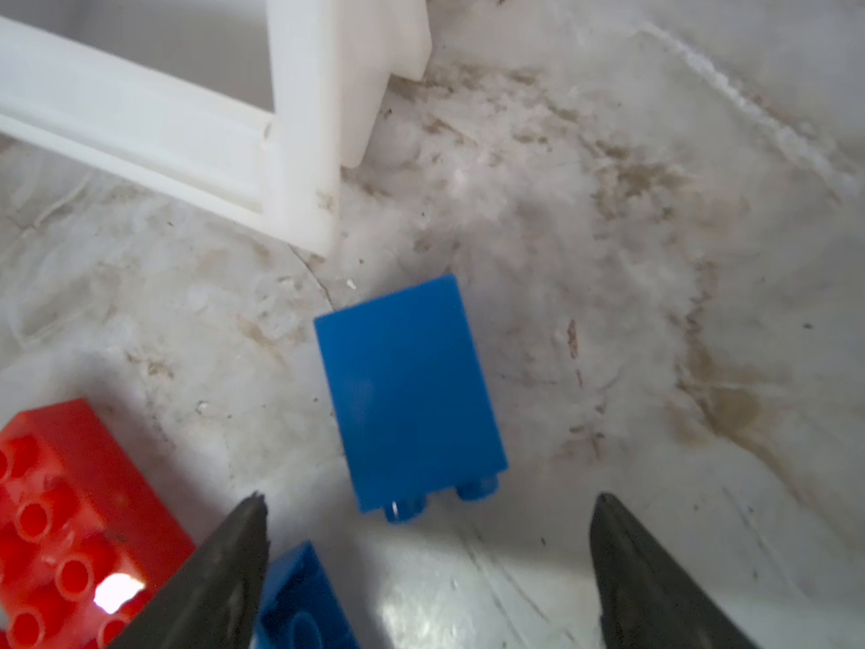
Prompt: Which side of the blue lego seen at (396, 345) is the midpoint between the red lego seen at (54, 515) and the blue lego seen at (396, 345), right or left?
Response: left

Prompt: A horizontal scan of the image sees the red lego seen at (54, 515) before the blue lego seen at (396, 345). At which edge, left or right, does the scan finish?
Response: right

